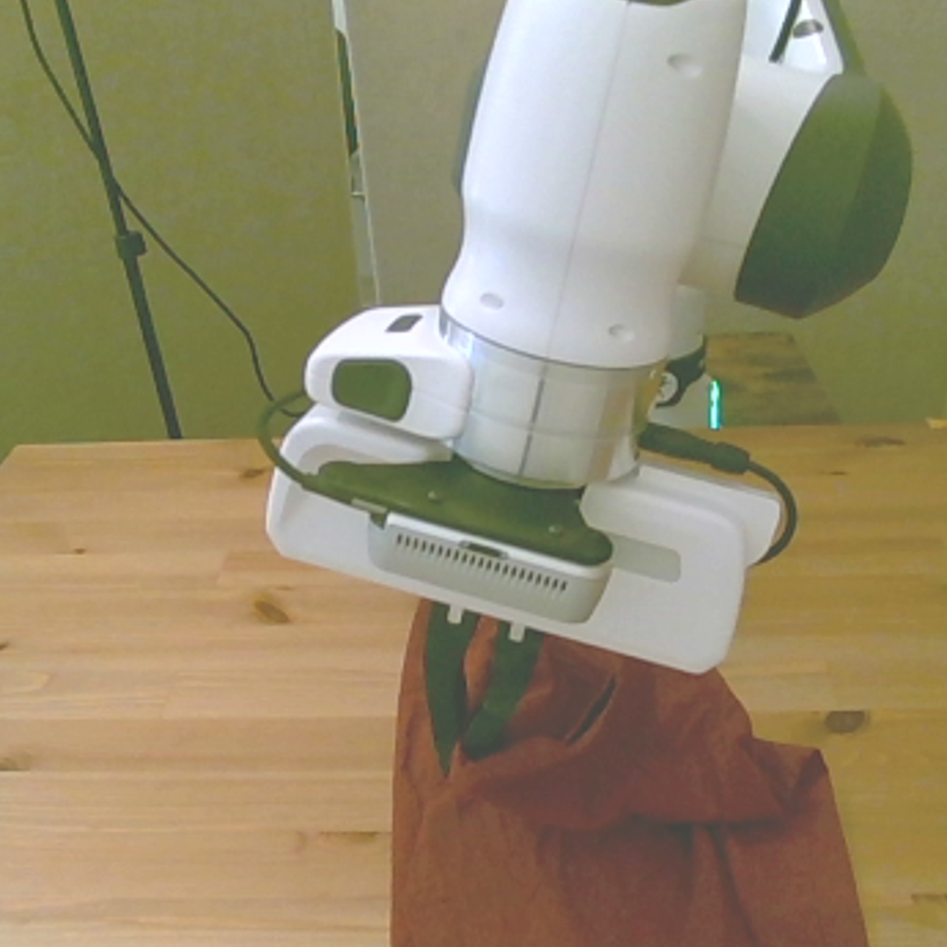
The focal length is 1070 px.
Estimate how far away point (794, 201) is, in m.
0.41
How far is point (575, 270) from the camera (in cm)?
36.0
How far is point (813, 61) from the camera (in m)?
0.48
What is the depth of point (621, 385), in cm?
38.5
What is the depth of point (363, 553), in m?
0.45
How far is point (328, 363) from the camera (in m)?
0.41
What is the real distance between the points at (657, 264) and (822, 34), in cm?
21.0
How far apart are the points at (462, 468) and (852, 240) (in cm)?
17.7
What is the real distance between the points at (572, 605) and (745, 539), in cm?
7.4
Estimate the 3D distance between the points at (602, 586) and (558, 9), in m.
0.21
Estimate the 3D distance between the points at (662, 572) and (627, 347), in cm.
9.7
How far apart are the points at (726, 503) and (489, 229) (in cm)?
13.9
